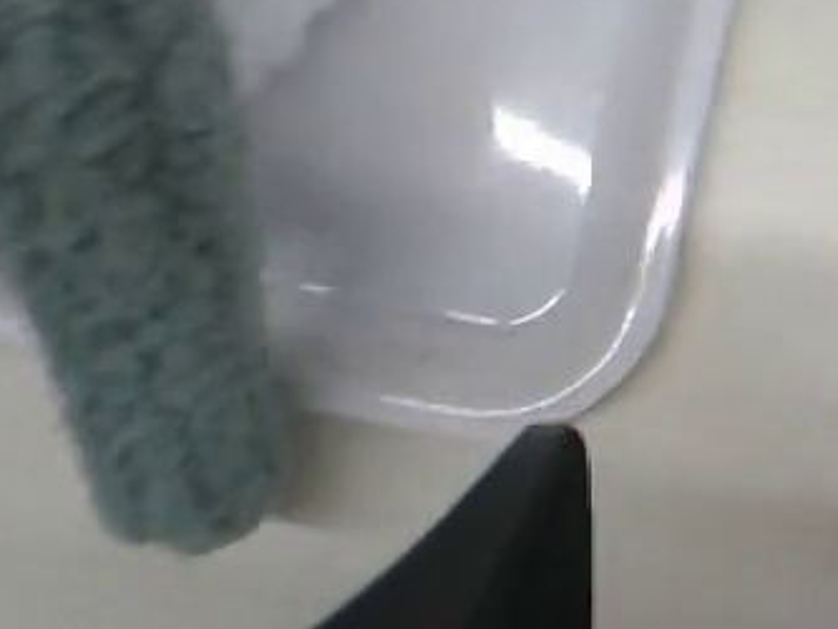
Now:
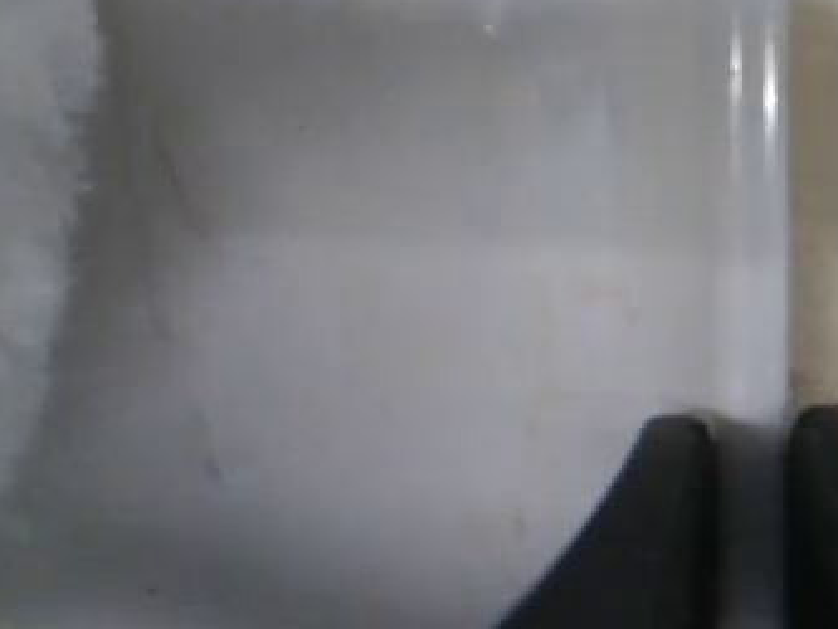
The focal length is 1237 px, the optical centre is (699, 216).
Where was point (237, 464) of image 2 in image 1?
[374, 415]
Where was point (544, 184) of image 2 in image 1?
[609, 257]
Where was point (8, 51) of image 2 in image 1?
[269, 130]
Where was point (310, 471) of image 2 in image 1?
[425, 423]
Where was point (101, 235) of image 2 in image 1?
[306, 255]
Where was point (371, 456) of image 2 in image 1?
[468, 417]
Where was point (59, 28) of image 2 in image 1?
[304, 121]
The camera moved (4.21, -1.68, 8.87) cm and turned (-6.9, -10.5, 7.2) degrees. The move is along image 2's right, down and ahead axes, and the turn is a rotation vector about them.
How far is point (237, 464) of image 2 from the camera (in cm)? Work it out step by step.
Same point in image 1: (374, 415)
Lens distortion: small
Corrected for the turn = (374, 415) rotated by (6.9, 10.5, -7.2) degrees = (627, 284)
Parallax in x = 627 - 237 = 390 px
Pixels from centre = 627 - 699 = -72 px
Depth = (focal length * move right - pixels from centre * move ahead) / parallax = (1237 * 4.21 - (-72) * 8.87) / 390 = (5207.77 - (-638.64)) / 390 = 5846.41 / 390 = 15.0 cm
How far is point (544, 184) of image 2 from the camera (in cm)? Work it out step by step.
Same point in image 1: (609, 257)
Lens distortion: small
Corrected for the turn = (609, 257) rotated by (6.9, 10.5, -7.2) degrees = (833, 104)
Parallax in x = 833 - 544 = 289 px
Pixels from centre = 833 - 699 = 134 px
Depth = (focal length * move right - pixels from centre * move ahead) / parallax = (1237 * 4.21 - 134 * 8.87) / 289 = (5207.77 - 1188.58) / 289 = 4019.19 / 289 = 13.9 cm
